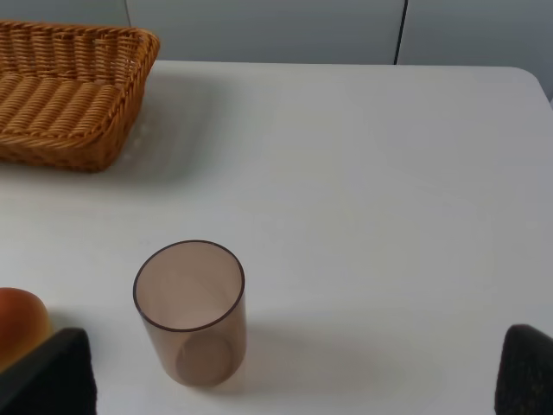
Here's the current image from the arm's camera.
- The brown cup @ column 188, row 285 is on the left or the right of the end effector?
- Left
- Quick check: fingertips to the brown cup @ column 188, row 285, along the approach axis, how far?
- About 229 mm
